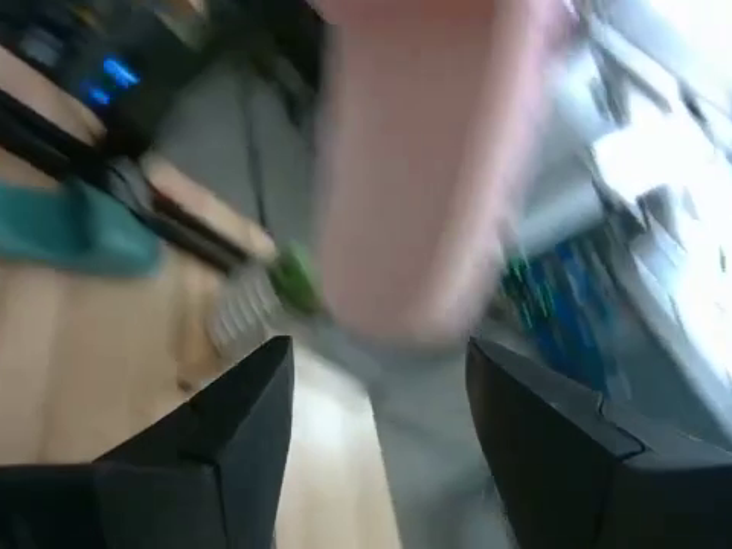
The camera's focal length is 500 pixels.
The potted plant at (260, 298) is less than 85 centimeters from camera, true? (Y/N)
Y
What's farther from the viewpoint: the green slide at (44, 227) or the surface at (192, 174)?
the surface at (192, 174)
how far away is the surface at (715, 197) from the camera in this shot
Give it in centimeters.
442.7 centimeters
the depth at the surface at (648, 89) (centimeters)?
444.8 centimeters
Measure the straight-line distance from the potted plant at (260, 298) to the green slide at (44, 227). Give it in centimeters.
25.9 centimeters
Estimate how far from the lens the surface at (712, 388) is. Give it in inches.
174.0 inches
